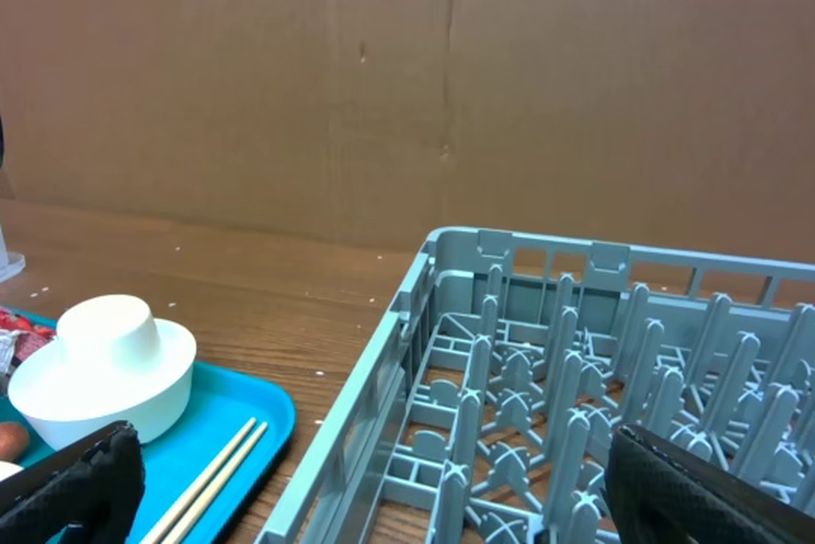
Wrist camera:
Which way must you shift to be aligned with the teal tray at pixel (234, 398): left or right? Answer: For the teal tray at pixel (234, 398), it's left.
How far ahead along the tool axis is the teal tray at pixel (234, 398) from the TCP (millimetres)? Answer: About 235 mm.
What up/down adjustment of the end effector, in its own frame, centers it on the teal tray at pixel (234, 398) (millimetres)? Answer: Move the gripper 180 mm down.
